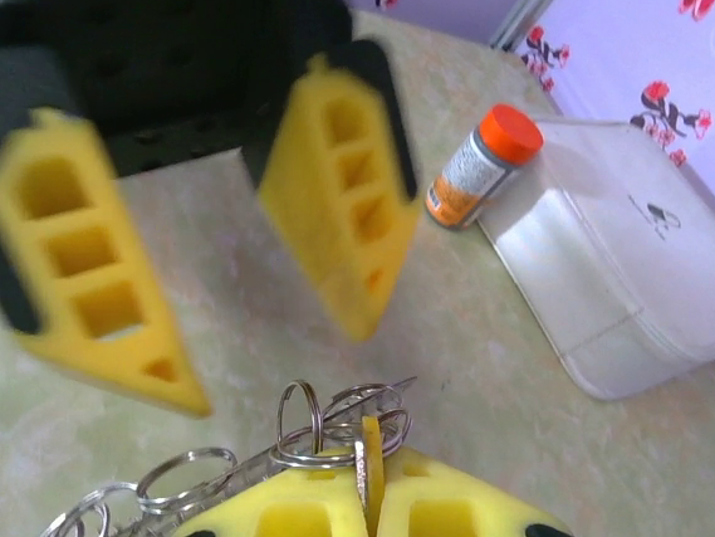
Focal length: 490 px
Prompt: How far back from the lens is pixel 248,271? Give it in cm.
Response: 34.4

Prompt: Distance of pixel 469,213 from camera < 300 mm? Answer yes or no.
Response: no

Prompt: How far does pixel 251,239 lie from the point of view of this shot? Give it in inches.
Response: 14.2

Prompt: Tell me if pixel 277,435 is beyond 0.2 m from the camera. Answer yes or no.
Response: yes

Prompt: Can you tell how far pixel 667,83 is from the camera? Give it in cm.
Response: 60.8

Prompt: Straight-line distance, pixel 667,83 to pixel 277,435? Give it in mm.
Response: 634

